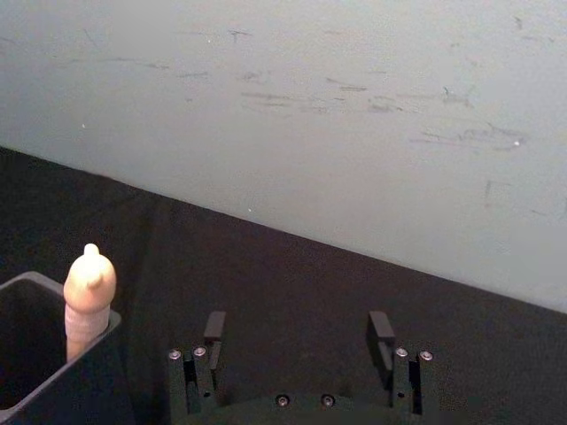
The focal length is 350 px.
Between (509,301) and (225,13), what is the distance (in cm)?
40.4

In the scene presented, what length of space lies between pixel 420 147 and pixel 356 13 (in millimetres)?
134

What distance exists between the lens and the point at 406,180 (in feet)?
1.158

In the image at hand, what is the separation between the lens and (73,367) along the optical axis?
12.8cm

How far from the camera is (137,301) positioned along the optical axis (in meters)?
0.326

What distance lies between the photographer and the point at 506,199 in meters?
0.321

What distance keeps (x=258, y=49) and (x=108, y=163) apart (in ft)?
1.040

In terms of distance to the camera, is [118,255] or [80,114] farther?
[80,114]

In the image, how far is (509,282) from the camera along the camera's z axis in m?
0.354

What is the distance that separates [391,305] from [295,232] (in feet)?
0.511

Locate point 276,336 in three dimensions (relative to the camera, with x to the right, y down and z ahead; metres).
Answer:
(-0.004, 0.107, 0.299)

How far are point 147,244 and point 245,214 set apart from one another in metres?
0.130

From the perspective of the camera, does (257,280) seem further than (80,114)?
No

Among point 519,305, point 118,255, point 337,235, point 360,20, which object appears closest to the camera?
point 360,20

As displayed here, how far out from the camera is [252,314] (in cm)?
31.8

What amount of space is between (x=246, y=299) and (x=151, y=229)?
0.165 m

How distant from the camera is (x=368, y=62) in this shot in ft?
1.045

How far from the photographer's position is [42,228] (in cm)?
41.5

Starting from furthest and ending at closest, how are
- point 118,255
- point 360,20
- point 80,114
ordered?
point 80,114
point 118,255
point 360,20

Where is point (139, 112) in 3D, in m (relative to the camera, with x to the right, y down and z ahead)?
(-0.189, -0.134, 0.464)

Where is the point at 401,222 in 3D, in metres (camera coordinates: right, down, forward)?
(0.130, 0.011, 0.375)

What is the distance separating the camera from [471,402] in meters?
0.257

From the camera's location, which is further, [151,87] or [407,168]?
[151,87]
